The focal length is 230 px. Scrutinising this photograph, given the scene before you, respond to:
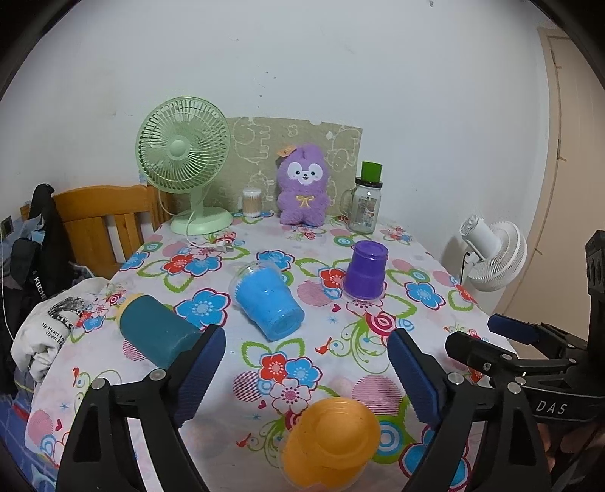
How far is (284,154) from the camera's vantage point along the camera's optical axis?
22.81 inches

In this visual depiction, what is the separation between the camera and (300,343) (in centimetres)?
27.4

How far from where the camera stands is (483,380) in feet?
0.689

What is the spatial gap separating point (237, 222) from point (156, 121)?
0.344m

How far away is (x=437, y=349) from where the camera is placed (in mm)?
269

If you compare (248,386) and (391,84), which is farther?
(391,84)

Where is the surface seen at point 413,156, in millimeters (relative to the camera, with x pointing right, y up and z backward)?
(355, 352, -639)

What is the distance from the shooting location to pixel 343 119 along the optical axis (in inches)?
22.53

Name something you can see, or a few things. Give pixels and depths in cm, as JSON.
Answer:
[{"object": "teal cup", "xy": [157, 329], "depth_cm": 19.9}, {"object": "flowered tablecloth", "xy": [378, 329], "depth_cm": 30.2}, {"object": "purple cup", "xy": [365, 271], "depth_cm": 33.6}, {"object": "orange cup", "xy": [331, 446], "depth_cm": 10.5}, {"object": "blue cup", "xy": [266, 302], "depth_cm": 26.0}]

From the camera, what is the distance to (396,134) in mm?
601

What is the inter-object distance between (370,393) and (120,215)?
83.2 centimetres

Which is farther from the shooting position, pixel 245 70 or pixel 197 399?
pixel 245 70

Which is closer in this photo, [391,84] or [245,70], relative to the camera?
[245,70]

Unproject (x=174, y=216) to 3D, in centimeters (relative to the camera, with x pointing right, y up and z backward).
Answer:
(-36.6, 13.5, -57.6)

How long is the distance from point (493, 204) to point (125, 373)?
1245 mm

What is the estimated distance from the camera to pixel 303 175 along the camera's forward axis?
56.9 cm

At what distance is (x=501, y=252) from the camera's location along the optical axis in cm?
59.5

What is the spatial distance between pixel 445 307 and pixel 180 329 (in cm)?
40.3
